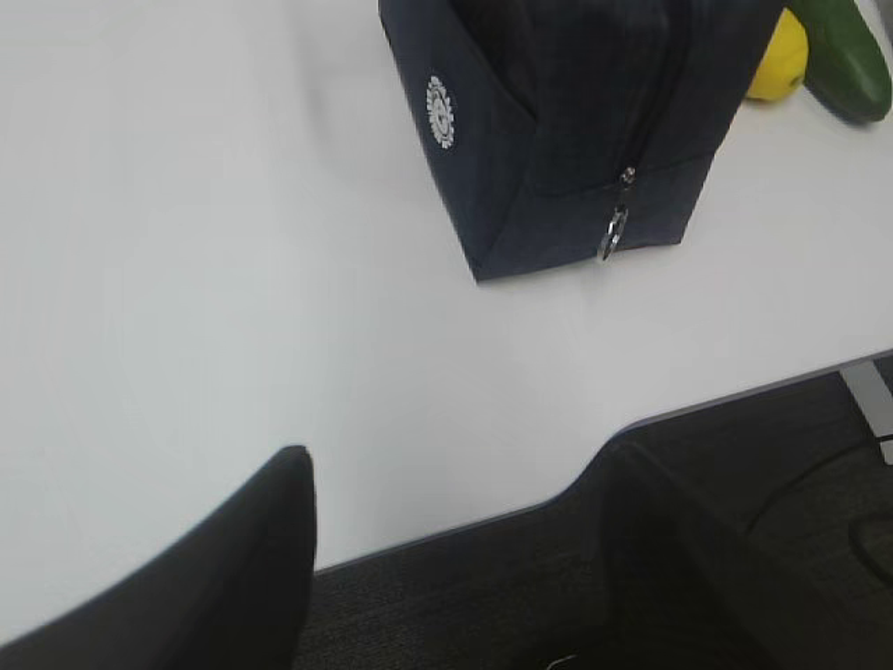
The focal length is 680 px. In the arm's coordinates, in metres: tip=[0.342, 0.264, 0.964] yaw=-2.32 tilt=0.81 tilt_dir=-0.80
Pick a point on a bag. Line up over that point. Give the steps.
Bag: at (558, 126)
Going straight down, the gripper lands at: (413, 619)
Gap right in the picture ≈ 0.042 m
Gap up in the picture ≈ 0.147 m
Picture right, in the arm's axes = (cos(yaw), sin(yaw)) = (cos(-2.32), sin(-2.32)) = (-0.681, -0.732)
Picture up, in the arm's axes = (-sin(yaw), cos(yaw)) = (0.732, -0.681)
Move = gap right × picture right + gap up × picture up = 0.042 × (-0.681, -0.732) + 0.147 × (0.732, -0.681) = (0.079, -0.131) m
Goal = tip + move = (0.342, 0.264) + (0.079, -0.131) = (0.421, 0.133) m
Length of the move = √(0.079² + (-0.131)²) = 0.153 m
Lined up already (within 0.02 m)? 0.153 ≥ 0.02, so no
